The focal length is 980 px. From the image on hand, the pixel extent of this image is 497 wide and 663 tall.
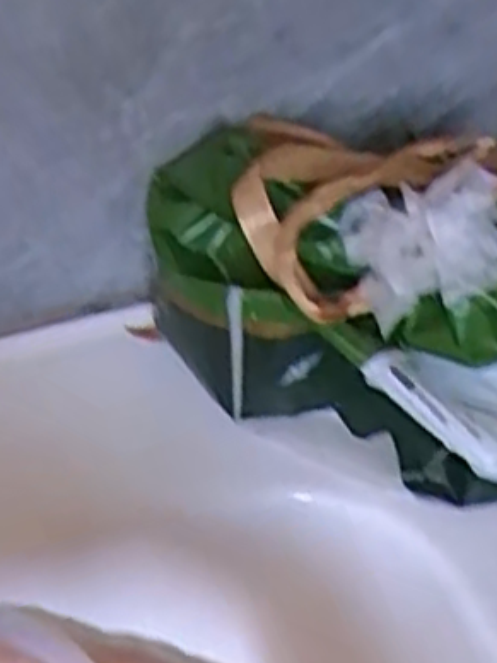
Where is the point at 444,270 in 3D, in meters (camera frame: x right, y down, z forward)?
(0.072, -0.021, 0.383)

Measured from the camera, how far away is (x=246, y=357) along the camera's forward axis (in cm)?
40.3

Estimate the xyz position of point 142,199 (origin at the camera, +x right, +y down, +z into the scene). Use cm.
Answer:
(-4.7, -5.7, 44.2)

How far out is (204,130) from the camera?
432 mm

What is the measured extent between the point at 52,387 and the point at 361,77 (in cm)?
19.3

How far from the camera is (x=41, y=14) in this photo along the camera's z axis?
369 millimetres

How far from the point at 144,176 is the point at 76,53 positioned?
67 millimetres

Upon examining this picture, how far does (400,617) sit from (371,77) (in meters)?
0.23

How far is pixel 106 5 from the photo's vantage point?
377 mm

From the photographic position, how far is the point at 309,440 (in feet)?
1.42

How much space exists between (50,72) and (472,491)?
238 mm

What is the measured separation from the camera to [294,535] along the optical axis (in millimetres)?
402

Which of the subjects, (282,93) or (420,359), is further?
(282,93)

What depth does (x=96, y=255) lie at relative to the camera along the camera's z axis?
1.487ft

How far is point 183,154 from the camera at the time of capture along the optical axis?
43.2 centimetres

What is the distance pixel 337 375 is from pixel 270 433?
4.2cm

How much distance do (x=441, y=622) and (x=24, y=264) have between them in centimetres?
23.7

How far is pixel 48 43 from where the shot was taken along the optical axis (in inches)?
14.74

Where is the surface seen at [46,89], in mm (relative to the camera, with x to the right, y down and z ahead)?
(-78, -92, 387)
